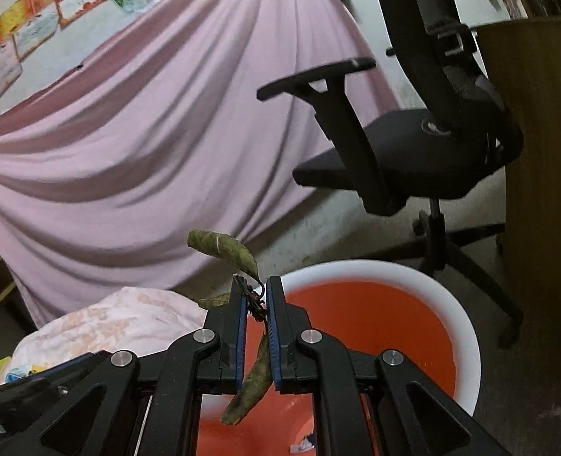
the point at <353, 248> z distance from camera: 1.149 metres
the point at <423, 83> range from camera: 0.284 metres
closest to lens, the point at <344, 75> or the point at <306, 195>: the point at <344, 75>
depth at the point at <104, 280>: 0.879 metres
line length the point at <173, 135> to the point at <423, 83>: 0.796 metres
